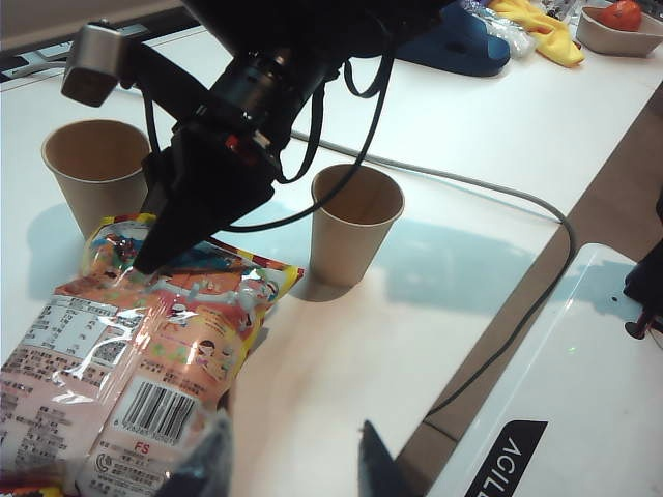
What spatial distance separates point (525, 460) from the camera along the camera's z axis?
0.351 metres

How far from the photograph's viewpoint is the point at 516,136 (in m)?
0.653

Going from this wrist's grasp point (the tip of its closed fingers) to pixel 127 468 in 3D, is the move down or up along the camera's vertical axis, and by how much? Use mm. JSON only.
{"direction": "down", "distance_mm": 63}

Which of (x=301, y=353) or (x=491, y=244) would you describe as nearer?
(x=301, y=353)

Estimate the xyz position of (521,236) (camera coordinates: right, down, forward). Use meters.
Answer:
(0.199, -0.014, 0.517)

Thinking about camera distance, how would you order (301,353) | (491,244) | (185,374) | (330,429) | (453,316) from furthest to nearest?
(491,244) > (453,316) > (301,353) > (330,429) > (185,374)

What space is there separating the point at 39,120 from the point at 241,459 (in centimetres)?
40.9

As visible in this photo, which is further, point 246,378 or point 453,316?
point 453,316

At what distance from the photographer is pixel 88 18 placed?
64.0cm

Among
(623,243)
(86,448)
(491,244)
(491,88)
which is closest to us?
(86,448)

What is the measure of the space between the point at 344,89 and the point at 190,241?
0.449 m

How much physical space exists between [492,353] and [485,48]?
0.518 metres

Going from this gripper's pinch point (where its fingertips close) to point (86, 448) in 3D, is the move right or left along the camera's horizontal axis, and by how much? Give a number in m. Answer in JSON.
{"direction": "left", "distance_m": 0.106}

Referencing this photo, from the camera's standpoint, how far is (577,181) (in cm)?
60.9

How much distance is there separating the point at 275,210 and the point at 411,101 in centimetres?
30.2

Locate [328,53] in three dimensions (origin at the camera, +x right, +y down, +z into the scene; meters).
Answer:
(-0.007, -0.122, 0.293)

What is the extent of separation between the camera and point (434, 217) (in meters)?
0.512

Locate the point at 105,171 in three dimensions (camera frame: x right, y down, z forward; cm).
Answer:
(-19.1, -6.4, 38.5)

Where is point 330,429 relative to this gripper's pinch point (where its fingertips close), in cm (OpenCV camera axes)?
(0.3, 9.2, 24.6)

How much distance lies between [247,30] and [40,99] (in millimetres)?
360

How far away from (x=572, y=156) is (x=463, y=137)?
0.156m

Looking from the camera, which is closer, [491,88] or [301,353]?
[301,353]

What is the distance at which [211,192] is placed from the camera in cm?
26.5

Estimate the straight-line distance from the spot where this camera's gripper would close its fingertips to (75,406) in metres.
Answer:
0.175

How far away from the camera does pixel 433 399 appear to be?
0.371 metres

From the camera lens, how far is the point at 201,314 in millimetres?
260

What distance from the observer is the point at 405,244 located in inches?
18.79
